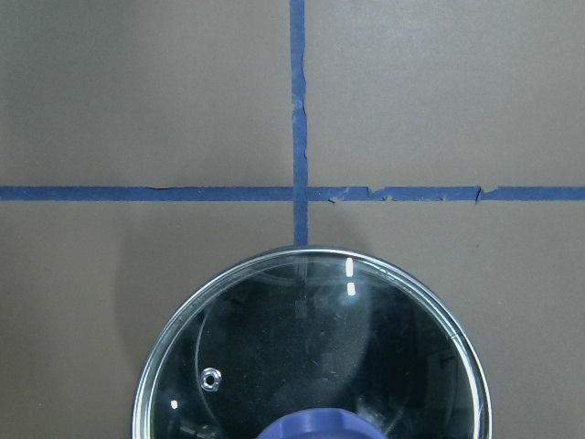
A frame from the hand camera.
[request] Which one's nearer, the surface at <188, 318> or the surface at <317, 182>?
[reply] the surface at <188, 318>
[request] I'd like the distance from the camera to the surface at <520, 376>. Give it in centimeters. No need to be exact. Write numbers in words.
[reply] thirty centimetres
[request] Give me the range from the camera to the surface at <580, 80>. Give it in centimeters. No need to be exact. Write numbers in words.
[reply] thirty centimetres
[request] What's the depth to the surface at <421, 69> in centimeters? No need to be exact. Write numbers in words.
[reply] thirty centimetres
